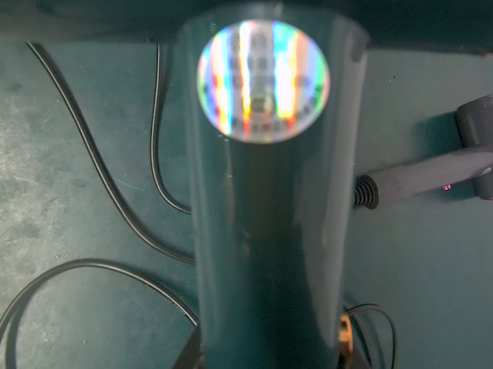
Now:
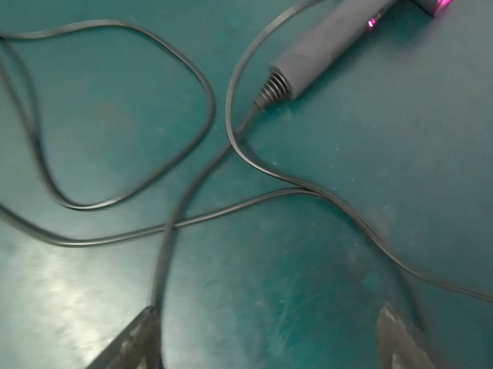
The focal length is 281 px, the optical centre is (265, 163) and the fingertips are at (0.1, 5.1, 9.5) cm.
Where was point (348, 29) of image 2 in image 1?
[433, 183]
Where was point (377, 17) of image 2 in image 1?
[451, 185]
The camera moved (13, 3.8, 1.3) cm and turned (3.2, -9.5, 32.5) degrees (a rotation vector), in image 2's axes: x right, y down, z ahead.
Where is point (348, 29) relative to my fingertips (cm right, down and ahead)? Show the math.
In image 1: (433, 183)
Lens distortion: small
With the camera's turn undone = (433, 183) rotated by (-3.2, 9.5, -32.5) degrees = (487, 83)
Disparity in x = 487 - 348 = 139 px
Pixels from centre = 487 - 265 = 222 px
Depth = (focal length * move right - pixels from centre * move ahead) / disparity = (281 * 13 - 222 * 1.3) / 139 = (3653 - 288.6) / 139 = 3364.4 / 139 = 24.2 cm
Right of the camera ~ 7.2 cm
Down from the camera ~ -10.8 cm
Offset = (right, down, depth) - fingertips = (7.2, -10.8, 24.2) - (0.1, 5.1, 9.5) = (7.1, -15.9, 14.7) cm
Between the fingers? no
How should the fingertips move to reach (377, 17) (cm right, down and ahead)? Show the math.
In image 1: (451, 185)
Lens distortion: small
With the camera's turn undone = (451, 185) rotated by (-3.2, 9.5, -32.5) degrees = (507, 73)
Disparity in x = 507 - 377 = 130 px
Pixels from centre = 507 - 265 = 242 px
Depth = (focal length * move right - pixels from centre * move ahead) / disparity = (281 * 13 - 242 * 1.3) / 130 = (3653 - 314.6) / 130 = 3338.4 / 130 = 25.7 cm
Right of the camera ~ 10.2 cm
Down from the camera ~ -12.5 cm
Offset = (right, down, depth) - fingertips = (10.2, -12.5, 25.7) - (0.1, 5.1, 9.5) = (10.1, -17.6, 16.2) cm
Between the fingers? no
